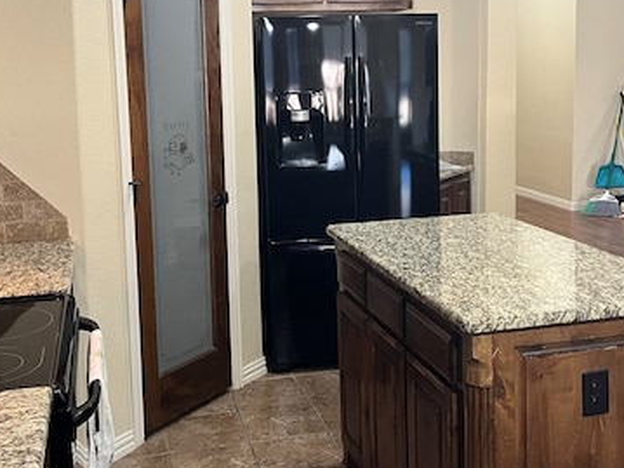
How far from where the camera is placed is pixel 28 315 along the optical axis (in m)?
2.38

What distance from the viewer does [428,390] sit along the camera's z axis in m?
2.42

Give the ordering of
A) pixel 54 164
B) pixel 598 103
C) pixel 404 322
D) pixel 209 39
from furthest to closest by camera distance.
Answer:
pixel 598 103 → pixel 209 39 → pixel 54 164 → pixel 404 322

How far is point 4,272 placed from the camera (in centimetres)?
282

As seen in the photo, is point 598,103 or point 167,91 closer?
point 167,91

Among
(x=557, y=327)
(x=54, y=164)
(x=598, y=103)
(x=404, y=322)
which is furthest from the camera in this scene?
(x=598, y=103)

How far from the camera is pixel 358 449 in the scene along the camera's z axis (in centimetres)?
315

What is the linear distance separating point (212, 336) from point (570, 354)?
218 centimetres

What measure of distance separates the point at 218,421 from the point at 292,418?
0.32 m

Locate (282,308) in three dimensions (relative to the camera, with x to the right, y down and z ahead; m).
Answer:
(-0.15, 0.37, 4.44)

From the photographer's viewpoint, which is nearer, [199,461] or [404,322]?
[404,322]

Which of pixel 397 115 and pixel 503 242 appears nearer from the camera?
pixel 503 242

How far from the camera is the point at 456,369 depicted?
7.33ft

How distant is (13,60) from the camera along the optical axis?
10.4ft

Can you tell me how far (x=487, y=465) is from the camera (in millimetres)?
2208

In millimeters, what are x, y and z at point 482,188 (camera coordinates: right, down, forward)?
(1048, -280, 5500)

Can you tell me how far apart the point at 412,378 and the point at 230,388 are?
72.5 inches

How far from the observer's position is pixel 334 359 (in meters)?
4.53

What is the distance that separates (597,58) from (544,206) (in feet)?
4.98

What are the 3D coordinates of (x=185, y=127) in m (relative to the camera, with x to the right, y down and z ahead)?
(-0.54, -0.46, 3.82)

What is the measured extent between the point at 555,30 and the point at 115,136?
624 centimetres

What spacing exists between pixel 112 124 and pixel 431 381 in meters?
1.67

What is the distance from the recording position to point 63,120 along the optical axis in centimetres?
324
